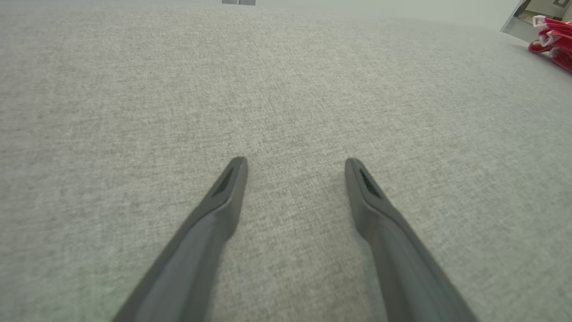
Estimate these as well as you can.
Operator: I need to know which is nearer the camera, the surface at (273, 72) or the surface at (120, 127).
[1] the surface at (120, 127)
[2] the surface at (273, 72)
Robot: [1] the surface at (120, 127)
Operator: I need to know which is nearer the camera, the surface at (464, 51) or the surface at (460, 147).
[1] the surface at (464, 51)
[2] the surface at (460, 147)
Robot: [2] the surface at (460, 147)
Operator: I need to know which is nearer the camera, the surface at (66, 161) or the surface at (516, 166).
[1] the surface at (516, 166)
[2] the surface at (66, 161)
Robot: [2] the surface at (66, 161)
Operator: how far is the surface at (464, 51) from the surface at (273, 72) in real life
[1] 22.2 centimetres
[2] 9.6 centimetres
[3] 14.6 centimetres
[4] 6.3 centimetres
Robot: [1] 22.2 centimetres
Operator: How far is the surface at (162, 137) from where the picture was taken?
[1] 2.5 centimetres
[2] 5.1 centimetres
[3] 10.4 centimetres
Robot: [3] 10.4 centimetres
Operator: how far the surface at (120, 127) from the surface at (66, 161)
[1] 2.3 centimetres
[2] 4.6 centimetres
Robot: [1] 2.3 centimetres
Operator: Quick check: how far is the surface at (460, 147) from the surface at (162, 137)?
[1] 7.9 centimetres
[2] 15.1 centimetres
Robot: [2] 15.1 centimetres
